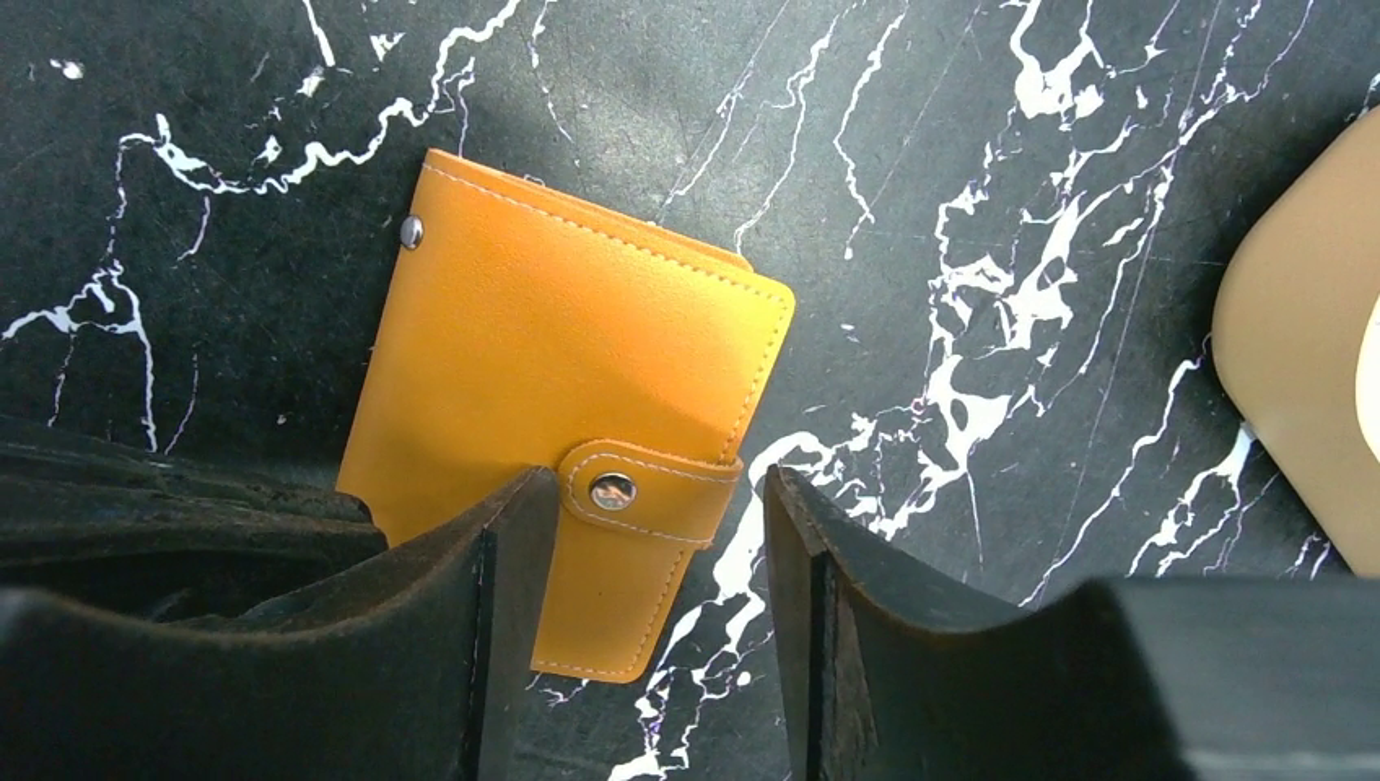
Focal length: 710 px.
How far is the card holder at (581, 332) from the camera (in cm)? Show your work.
True size ≈ 7.9 cm
Edge pixels: (369, 370), (733, 492)
Size in the image = √((733 − 369)² + (492 − 370)²) = 384 px
Depth = focal length × true size ÷ size in the image = 710 × 7.9 ÷ 384 = 14.6 cm
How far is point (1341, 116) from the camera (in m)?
0.188
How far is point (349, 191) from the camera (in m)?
0.138
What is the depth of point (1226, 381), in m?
0.197
